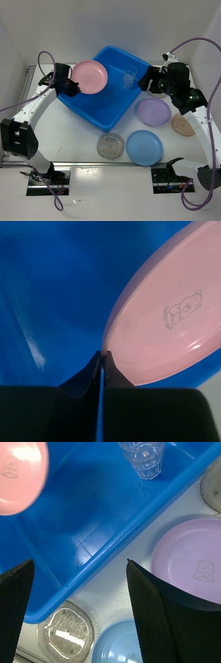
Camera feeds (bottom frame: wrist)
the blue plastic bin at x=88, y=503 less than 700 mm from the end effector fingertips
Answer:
Yes.
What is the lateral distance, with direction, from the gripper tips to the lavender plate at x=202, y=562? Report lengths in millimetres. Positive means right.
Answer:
227
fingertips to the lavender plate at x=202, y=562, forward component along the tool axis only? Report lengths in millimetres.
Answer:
135
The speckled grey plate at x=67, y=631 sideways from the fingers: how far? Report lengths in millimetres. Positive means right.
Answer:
-44
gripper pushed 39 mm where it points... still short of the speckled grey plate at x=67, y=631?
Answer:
Yes.
